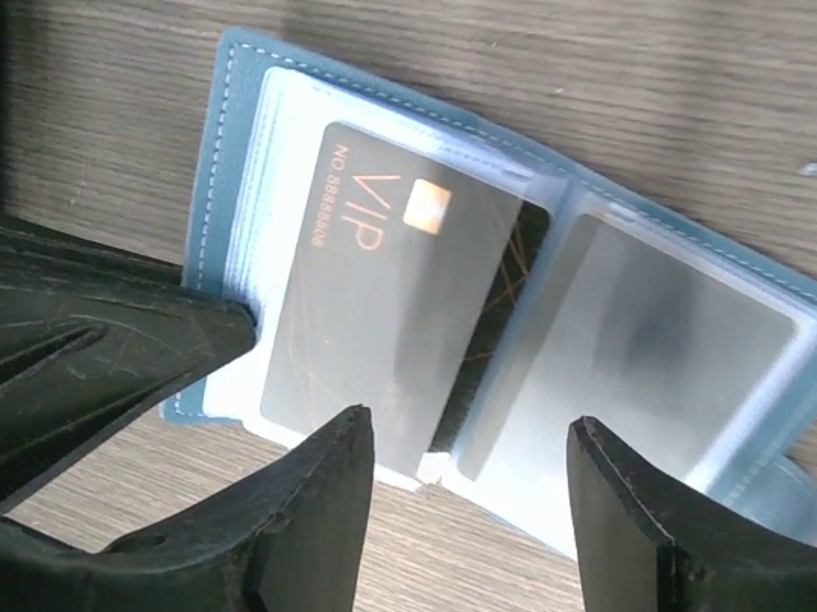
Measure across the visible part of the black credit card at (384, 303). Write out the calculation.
Actual size: about 4.8 cm
Endpoints: (292, 266), (469, 338)
Size in the image = sqrt((469 - 292)^2 + (338 - 266)^2) = 191 px
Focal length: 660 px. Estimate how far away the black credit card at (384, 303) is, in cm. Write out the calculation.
Distance = focal length * actual size / size in the image = 660 * 4.8 / 191 = 16.6 cm
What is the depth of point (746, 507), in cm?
16.8
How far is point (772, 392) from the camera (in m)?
0.154
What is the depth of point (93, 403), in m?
0.151
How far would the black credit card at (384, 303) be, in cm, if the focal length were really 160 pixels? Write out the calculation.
Distance = focal length * actual size / size in the image = 160 * 4.8 / 191 = 4.0 cm
